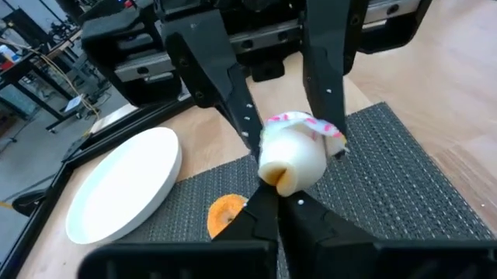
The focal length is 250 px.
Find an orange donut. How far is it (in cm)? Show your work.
Location: (227, 206)
Edge pixels: (207, 228), (238, 195)
Span in pixels = sqrt((238 - 207)**2 + (228 - 195)**2) = 45 px
Actual span ~ 4.3 cm
Distance from the camera = focal length * actual span / span in pixels = 250 * 4.3 / 45 = 23.9 cm
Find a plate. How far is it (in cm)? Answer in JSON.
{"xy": [125, 189], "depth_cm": 36.8}
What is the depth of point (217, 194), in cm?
28.9
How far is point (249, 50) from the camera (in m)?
0.146
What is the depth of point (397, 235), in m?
0.180
